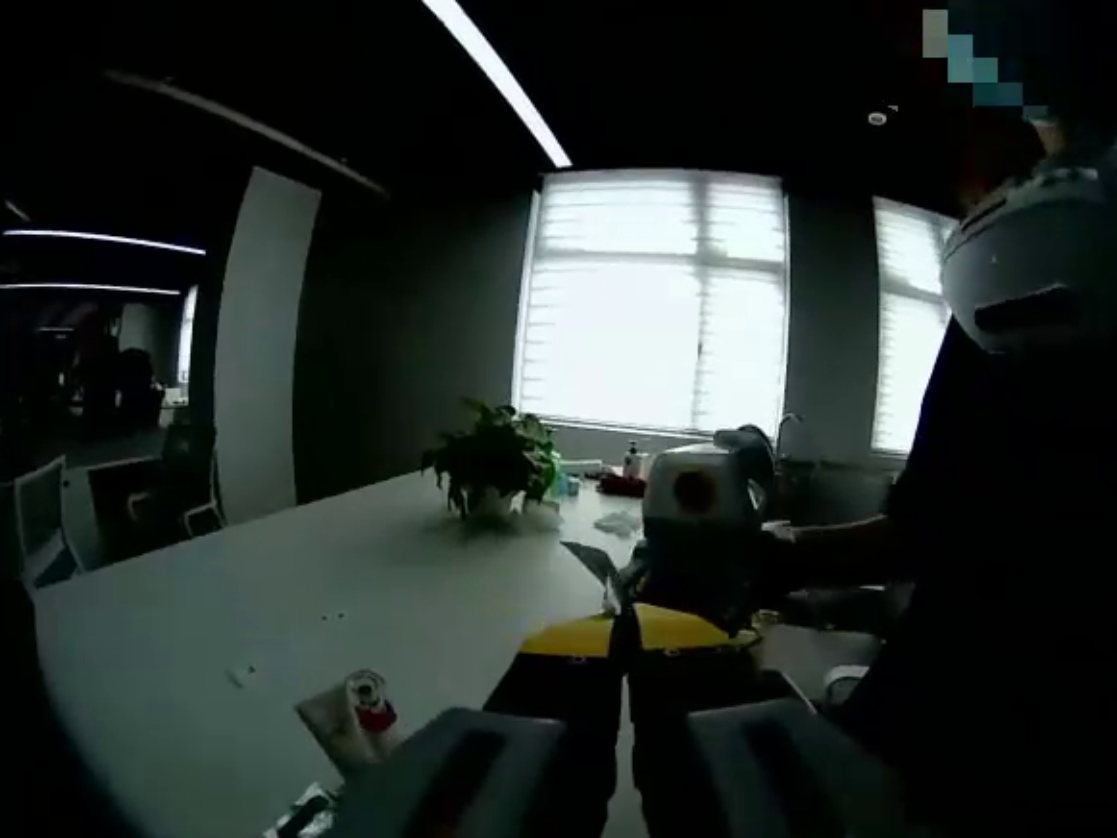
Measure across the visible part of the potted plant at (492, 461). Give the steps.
Actual size ≈ 30.8 cm
Edge pixels: (457, 432), (539, 499)
Size in pixels = sqrt((539 - 457)^2 + (499 - 432)^2) = 106 px
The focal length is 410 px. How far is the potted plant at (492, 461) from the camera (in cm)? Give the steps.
Depth = focal length * actual size / size in pixels = 410 * 30.8 / 106 = 119.1 cm
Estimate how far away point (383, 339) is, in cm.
273.2
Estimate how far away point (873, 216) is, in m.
2.123
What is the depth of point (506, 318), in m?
2.636
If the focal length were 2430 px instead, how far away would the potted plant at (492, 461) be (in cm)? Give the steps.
Depth = focal length * actual size / size in pixels = 2430 * 30.8 / 106 = 706.1 cm
